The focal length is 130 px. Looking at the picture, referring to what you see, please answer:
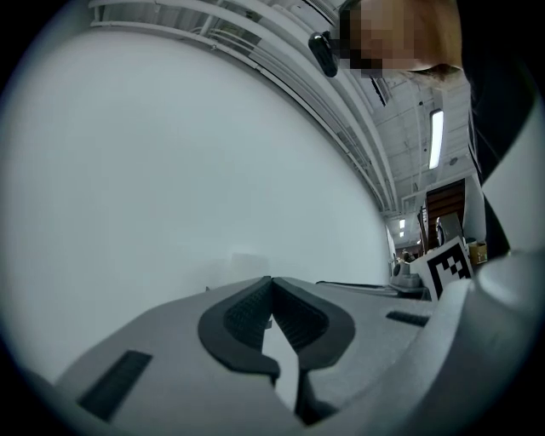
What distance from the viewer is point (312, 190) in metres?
0.710

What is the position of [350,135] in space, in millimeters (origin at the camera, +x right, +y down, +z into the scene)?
(993, -1030, 1334)

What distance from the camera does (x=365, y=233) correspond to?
1310 millimetres

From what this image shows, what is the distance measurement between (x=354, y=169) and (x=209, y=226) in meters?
2.226

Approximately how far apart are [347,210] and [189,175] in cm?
115.5

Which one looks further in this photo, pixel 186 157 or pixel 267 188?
pixel 267 188

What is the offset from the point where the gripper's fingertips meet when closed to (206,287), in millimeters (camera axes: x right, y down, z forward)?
(-169, 121, 160)

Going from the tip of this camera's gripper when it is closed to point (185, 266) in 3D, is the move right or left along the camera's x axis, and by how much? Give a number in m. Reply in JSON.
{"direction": "left", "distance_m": 0.214}

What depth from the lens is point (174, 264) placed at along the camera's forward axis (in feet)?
0.802

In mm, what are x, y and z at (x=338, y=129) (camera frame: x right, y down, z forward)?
(811, -1068, 1304)

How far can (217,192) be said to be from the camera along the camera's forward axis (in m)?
0.359

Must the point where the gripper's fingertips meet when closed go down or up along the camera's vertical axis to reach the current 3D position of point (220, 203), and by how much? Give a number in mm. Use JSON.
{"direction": "up", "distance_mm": 89}

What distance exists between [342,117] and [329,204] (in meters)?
1.192

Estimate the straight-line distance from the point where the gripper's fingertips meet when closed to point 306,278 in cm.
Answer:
45.5

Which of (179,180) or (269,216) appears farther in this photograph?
(269,216)

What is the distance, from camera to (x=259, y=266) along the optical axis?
37.6cm

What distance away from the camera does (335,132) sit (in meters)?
1.345

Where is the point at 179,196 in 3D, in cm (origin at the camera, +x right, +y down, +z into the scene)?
(-24.2, -5.2, 28.8)

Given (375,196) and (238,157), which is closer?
(238,157)

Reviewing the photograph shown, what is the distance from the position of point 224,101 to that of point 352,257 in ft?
4.163

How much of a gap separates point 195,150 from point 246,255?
365 mm

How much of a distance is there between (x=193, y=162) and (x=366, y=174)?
2.298 metres

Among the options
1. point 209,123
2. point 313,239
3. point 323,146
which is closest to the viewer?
point 209,123

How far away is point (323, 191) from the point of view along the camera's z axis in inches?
31.48

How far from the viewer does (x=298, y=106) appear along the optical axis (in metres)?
1.065

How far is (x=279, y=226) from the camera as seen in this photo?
47.5cm

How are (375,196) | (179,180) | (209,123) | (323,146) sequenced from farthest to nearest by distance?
(375,196) → (323,146) → (209,123) → (179,180)
